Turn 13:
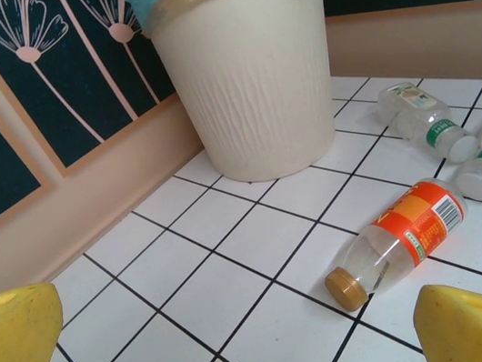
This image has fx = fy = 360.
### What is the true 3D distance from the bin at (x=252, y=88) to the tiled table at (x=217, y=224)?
approx. 19.6 cm

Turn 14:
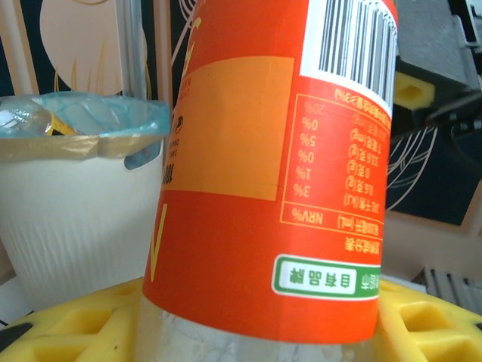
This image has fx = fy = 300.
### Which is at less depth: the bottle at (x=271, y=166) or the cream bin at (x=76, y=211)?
the bottle

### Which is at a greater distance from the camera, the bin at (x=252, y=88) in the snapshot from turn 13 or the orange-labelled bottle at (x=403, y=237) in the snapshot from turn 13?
the bin

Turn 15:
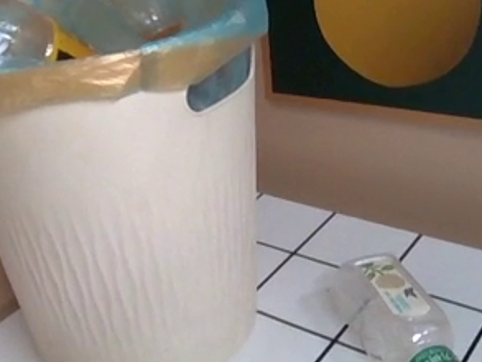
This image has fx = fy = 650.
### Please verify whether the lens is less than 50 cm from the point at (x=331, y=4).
no

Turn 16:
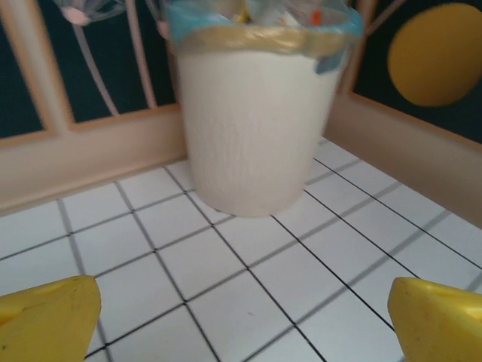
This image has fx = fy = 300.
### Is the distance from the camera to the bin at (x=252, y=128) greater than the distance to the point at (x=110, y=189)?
no

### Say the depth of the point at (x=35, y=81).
approx. 45.1 cm

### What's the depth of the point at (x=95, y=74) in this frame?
approx. 49.4 cm

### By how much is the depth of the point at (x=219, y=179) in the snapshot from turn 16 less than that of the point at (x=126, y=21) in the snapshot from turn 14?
18.5 cm

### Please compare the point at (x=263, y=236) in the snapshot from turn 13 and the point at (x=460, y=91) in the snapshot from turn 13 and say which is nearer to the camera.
the point at (x=263, y=236) in the snapshot from turn 13

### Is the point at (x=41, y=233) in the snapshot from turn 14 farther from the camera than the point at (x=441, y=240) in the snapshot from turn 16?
no

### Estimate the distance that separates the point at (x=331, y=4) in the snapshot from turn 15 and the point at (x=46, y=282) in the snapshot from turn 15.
approx. 45.1 cm

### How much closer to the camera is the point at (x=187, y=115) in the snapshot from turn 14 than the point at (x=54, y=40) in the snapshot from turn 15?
42.4 cm

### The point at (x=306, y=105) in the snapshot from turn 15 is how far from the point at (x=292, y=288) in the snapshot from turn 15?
approx. 25.8 cm

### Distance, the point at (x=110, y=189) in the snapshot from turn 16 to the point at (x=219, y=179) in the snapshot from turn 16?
approx. 21.9 cm

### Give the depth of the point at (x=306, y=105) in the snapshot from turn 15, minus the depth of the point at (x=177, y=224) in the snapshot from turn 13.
27.9 cm

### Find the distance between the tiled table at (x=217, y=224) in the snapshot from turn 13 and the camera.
approx. 51.5 cm

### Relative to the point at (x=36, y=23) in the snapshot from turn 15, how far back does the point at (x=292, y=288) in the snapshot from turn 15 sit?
approx. 16.9 cm

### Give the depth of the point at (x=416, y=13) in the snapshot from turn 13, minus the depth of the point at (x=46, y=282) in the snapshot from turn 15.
18.0 cm

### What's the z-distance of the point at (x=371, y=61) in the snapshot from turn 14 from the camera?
approx. 6.5 cm

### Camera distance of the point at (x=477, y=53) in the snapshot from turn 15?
approx. 68.4 cm

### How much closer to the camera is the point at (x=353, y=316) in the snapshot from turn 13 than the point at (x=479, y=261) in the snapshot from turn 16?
10.5 cm

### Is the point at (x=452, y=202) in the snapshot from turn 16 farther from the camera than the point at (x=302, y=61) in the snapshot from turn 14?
yes

